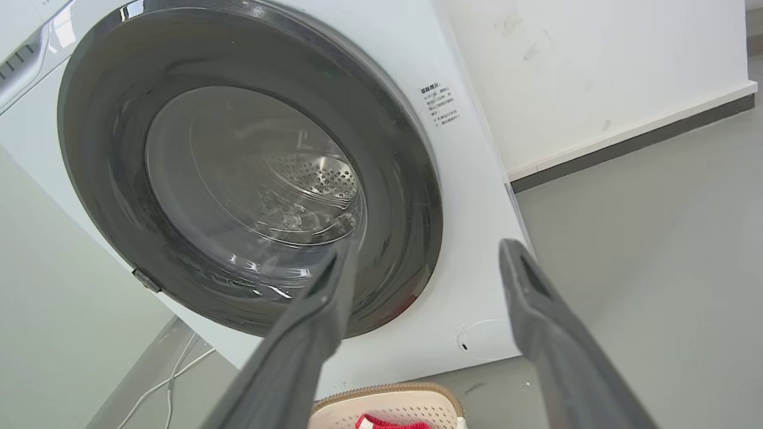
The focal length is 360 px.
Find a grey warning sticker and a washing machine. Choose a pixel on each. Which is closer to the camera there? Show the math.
Grey warning sticker: pixel (439, 96), depth ≈ 40.0 cm
Washing machine: pixel (233, 109), depth ≈ 44.9 cm
Depths: 40.0 < 44.9
Closer to the camera: grey warning sticker
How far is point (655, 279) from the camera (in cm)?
68.6
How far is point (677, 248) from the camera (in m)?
0.718
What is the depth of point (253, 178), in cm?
52.5
